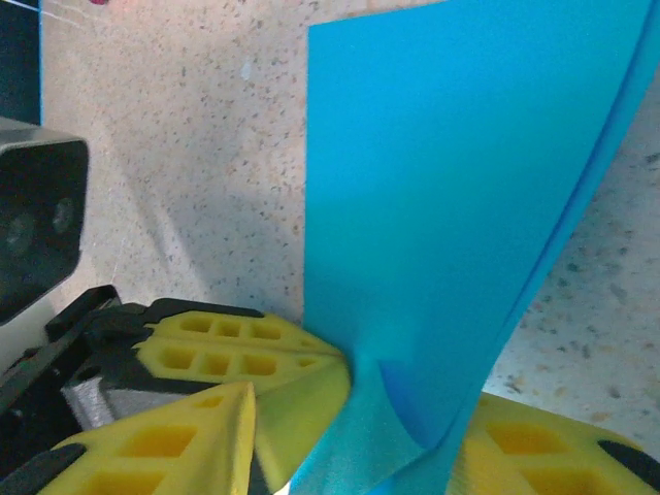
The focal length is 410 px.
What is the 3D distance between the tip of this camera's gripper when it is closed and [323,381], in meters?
0.029

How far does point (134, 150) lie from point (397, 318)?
238 mm

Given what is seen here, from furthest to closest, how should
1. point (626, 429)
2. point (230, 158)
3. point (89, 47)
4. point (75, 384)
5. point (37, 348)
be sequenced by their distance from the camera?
point (89, 47) > point (230, 158) > point (37, 348) > point (75, 384) > point (626, 429)

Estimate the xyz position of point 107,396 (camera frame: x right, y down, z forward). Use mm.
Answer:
(-57, 37, 101)

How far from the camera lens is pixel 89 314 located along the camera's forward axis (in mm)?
139

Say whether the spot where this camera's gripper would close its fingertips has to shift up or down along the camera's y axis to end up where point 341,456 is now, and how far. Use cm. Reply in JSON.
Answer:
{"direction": "down", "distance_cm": 3.2}

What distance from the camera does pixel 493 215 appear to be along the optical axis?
0.098 meters

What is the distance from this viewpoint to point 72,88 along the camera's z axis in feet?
1.290

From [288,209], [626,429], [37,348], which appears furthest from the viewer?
[288,209]

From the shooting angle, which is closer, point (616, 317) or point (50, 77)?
point (616, 317)

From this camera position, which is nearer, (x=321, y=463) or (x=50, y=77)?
(x=321, y=463)

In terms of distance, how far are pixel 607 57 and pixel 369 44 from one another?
0.222 feet

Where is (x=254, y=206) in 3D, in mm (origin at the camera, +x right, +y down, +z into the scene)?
(-34, -20, 176)

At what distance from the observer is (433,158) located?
10.9cm

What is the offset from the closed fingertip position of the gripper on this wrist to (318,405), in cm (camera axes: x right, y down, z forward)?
(-0.5, 1.2, 2.8)

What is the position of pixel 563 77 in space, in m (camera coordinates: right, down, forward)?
(0.050, -0.038, 0.086)

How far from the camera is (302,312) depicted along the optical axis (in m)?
0.155

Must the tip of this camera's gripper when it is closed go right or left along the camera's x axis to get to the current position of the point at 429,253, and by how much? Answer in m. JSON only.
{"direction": "right", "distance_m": 0.026}

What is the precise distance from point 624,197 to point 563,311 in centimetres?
2.7

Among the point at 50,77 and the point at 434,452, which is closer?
the point at 434,452

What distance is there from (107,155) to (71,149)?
0.243 meters

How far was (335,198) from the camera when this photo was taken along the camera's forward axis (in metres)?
0.138

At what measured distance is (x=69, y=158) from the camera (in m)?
0.106

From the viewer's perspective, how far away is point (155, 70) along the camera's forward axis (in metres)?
0.250

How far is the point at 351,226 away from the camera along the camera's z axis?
5.22 inches

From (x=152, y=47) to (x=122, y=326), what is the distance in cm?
20.4

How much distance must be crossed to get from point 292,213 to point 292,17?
77mm
